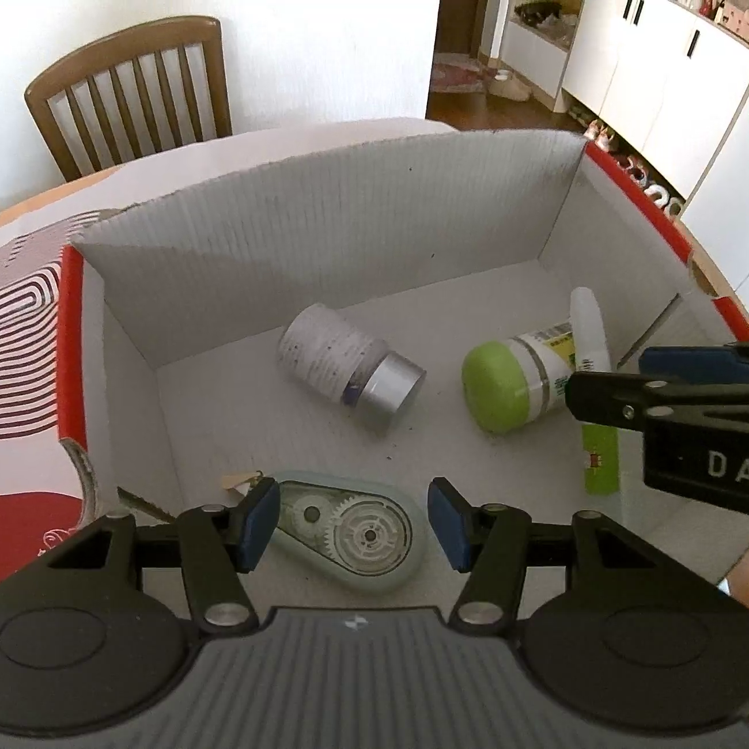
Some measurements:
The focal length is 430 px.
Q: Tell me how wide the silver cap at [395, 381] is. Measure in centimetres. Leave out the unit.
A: 2.2
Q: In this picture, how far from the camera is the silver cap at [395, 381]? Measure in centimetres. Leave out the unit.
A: 19.9
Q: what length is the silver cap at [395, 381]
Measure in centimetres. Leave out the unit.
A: 3.7
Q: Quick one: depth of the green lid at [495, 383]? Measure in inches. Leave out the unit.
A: 7.8
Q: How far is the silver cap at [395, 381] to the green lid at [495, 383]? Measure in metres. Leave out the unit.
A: 0.048
